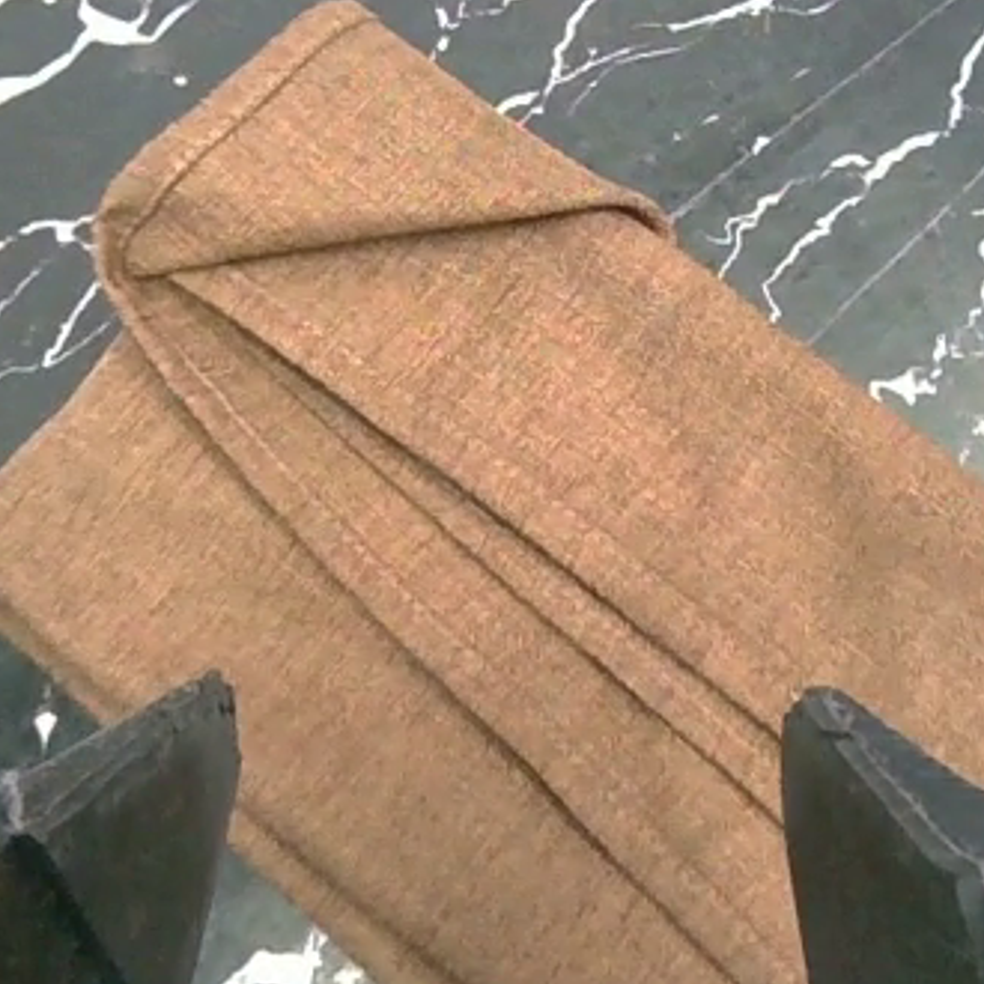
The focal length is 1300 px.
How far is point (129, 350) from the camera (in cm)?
27.1
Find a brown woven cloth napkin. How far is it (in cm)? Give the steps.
Position in the image: (454, 478)
Edge pixels: (310, 913), (823, 367)
Size in pixels = √((823 − 310)² + (913 − 367)²) = 749 px
Physical size ≈ 14.7 cm
Depth = focal length × physical size / size in pixels = 1300 × 14.7 / 749 = 25.5 cm
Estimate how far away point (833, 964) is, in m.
0.121
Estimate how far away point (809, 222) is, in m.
0.282
